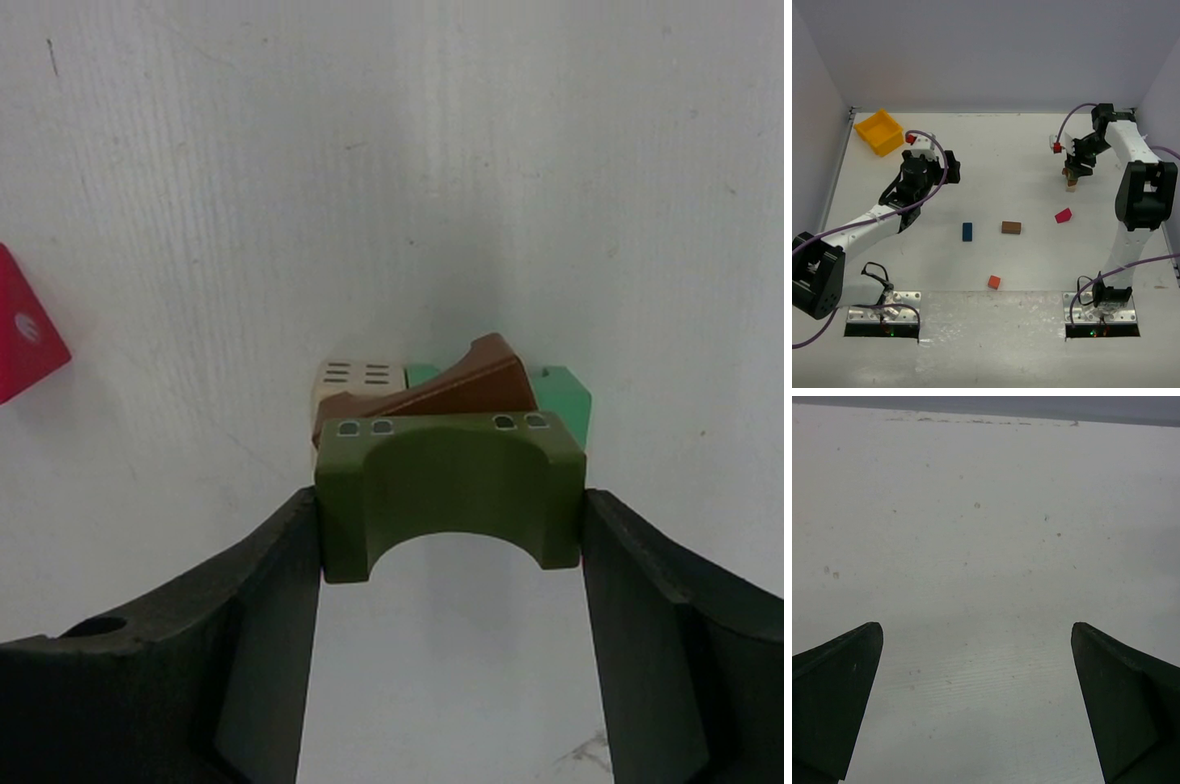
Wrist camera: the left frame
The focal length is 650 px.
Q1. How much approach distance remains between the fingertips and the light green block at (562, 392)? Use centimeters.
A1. ~5.3 centimeters

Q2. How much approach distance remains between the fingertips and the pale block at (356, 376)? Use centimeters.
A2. ~5.8 centimeters

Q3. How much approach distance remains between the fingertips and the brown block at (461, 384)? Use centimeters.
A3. ~3.1 centimeters

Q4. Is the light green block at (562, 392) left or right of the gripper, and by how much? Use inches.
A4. 1.3 inches right

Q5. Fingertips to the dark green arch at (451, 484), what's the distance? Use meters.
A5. ~0.006 meters

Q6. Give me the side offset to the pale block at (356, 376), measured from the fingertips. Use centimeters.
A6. 3.3 centimeters left

